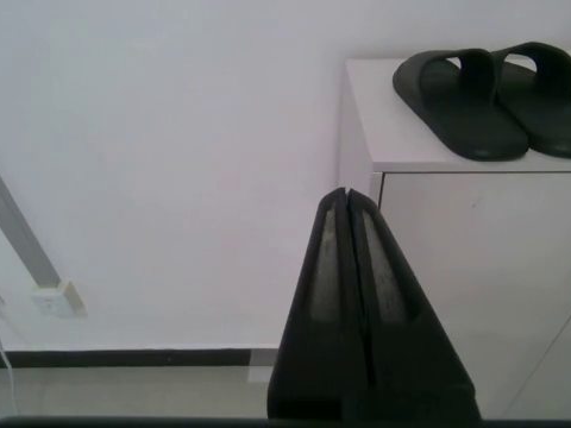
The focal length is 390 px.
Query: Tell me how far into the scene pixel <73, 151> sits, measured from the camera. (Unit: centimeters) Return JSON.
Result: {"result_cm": 49.9}
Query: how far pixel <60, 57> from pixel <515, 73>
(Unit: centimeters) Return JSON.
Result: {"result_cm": 45.5}
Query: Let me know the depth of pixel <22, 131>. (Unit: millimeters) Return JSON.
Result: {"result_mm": 485}
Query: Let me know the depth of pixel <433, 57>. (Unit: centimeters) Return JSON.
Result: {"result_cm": 28.2}
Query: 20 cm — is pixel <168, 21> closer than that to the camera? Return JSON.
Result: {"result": false}
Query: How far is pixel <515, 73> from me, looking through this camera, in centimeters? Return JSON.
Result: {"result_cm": 32.1}
